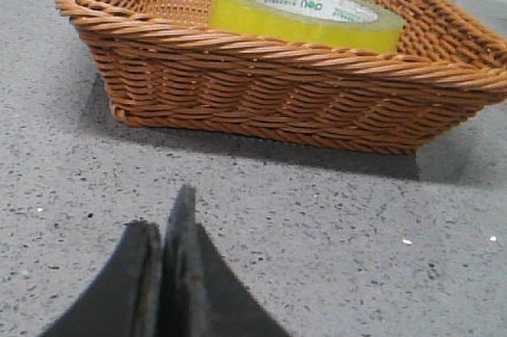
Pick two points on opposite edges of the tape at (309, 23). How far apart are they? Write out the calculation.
Real size ≈ 10.5 cm
Opposite edges: (212, 1), (402, 26)
Size in the image = √((402 − 212)² + (26 − 1)²) = 192 px
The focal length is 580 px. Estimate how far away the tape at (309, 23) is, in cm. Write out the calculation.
Depth = focal length × real size / size in the image = 580 × 10.5 / 192 = 31.7 cm
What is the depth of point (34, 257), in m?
0.219
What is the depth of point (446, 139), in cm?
36.2
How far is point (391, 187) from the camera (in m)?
0.300
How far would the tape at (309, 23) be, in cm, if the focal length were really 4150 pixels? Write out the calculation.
Depth = focal length × real size / size in the image = 4150 × 10.5 / 192 = 227.0 cm
